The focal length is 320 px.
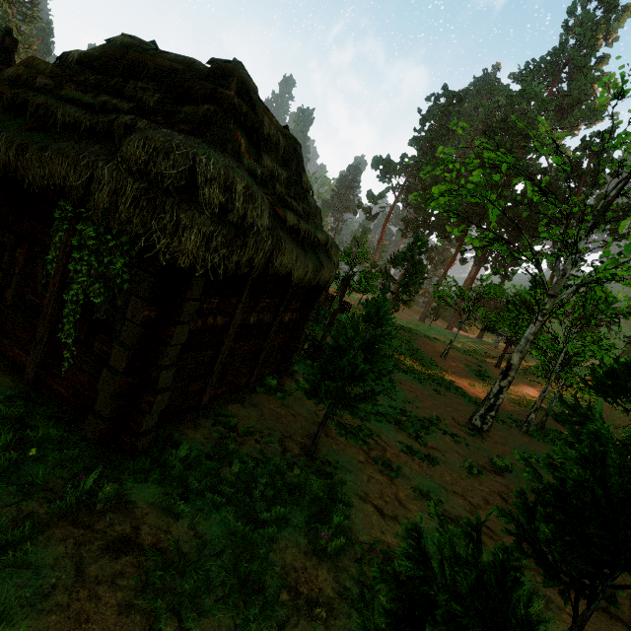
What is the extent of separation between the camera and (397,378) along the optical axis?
1531cm

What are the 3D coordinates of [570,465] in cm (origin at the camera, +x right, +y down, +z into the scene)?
(112, 66, 139)

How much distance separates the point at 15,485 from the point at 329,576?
13.4ft

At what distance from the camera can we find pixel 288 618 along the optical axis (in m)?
3.60

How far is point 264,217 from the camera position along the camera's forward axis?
15.8 feet

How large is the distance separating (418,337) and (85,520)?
2692cm

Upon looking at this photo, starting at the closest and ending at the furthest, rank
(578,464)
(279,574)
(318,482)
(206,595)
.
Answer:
(578,464) → (206,595) → (279,574) → (318,482)

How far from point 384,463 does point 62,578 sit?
6.49 meters

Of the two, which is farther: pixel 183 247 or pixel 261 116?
pixel 261 116

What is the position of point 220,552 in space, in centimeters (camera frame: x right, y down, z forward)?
(-119, 297, 395)

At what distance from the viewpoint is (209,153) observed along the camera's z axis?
13.7 feet

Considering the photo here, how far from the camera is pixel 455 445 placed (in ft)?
36.0

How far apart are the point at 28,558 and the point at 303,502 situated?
358 cm

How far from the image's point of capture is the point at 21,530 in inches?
127

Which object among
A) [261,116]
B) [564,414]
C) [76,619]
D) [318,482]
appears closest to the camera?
[76,619]

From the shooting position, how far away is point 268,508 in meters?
4.98

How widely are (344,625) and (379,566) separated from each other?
286cm

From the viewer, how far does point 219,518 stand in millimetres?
4465

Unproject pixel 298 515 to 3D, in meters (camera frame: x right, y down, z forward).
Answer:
(-0.28, 3.21, 5.08)

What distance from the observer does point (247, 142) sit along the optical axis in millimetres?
5438

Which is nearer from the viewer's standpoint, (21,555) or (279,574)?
(21,555)

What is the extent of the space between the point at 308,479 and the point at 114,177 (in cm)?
575

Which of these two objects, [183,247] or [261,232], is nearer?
[183,247]
